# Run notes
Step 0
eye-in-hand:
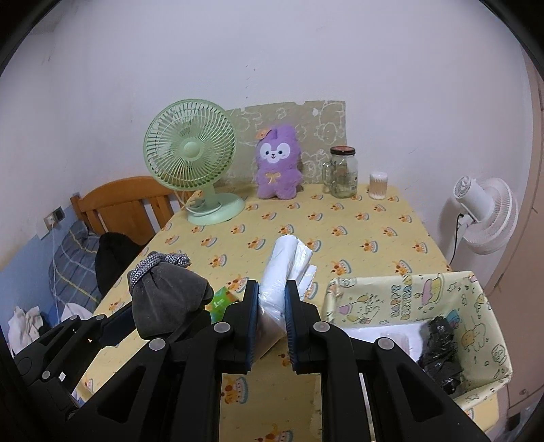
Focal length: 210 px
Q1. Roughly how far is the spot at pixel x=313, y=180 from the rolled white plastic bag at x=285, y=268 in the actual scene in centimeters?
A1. approximately 60.6 cm

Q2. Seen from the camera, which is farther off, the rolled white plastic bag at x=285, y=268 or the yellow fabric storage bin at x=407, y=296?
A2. the yellow fabric storage bin

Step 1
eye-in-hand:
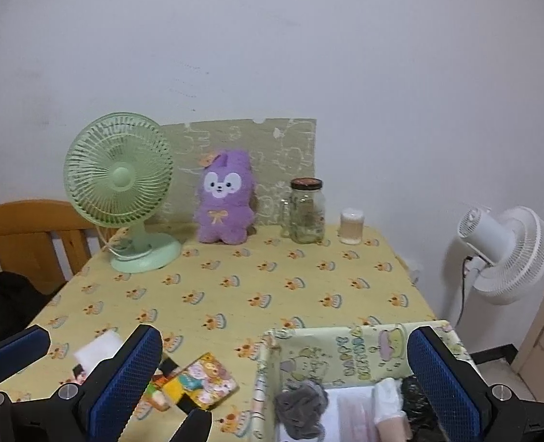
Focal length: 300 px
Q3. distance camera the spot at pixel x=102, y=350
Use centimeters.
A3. approximately 31.3 cm

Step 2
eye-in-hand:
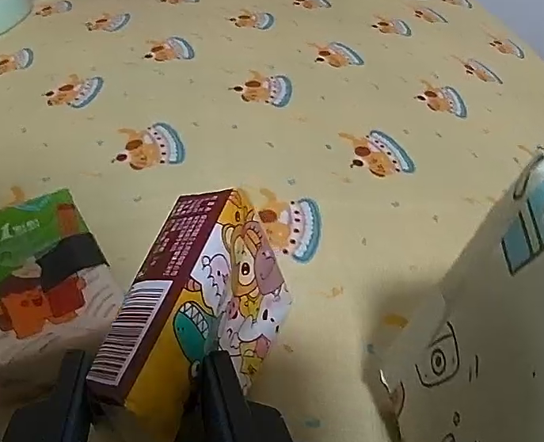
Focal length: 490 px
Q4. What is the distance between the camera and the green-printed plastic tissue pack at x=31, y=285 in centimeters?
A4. approximately 14.2 cm

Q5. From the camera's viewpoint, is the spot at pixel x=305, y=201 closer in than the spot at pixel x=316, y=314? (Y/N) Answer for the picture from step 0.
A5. N

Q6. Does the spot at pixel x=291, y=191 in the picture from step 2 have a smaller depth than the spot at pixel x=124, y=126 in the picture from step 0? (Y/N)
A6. Y

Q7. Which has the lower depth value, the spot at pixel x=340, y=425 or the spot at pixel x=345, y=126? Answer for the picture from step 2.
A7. the spot at pixel x=340, y=425

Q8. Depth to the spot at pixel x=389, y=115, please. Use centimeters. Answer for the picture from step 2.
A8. approximately 27.9 cm

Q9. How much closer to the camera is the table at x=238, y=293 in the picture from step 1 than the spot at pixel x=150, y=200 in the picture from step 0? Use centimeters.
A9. 29.1 cm

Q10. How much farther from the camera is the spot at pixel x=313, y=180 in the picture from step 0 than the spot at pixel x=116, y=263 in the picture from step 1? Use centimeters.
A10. 9.2 cm

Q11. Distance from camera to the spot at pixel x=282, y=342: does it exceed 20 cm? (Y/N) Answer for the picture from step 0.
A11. Y

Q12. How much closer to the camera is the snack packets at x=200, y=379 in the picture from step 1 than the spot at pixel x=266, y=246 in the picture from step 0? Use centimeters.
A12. 15.4 cm

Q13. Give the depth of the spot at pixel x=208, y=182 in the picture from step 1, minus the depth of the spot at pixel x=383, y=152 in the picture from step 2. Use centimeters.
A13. 43.1 cm

